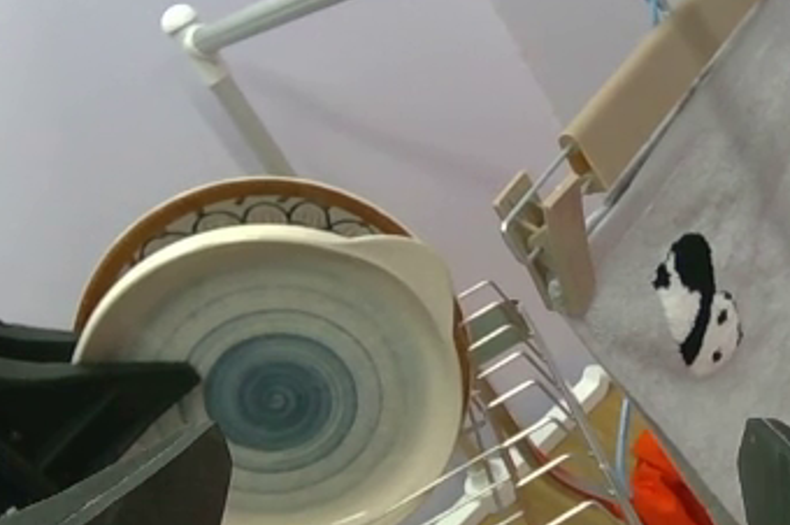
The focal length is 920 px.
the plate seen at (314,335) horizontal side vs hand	left
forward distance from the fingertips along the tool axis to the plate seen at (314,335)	203mm
